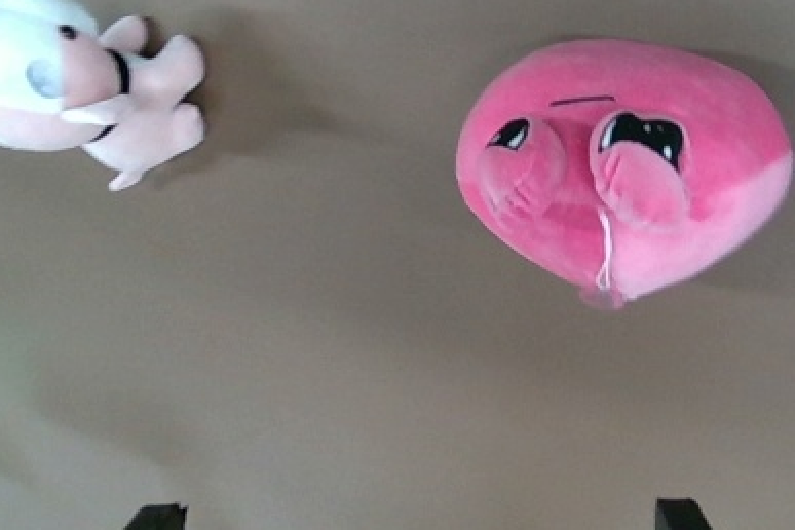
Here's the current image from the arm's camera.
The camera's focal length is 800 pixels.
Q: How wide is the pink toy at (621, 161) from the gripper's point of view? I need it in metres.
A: 0.15 meters
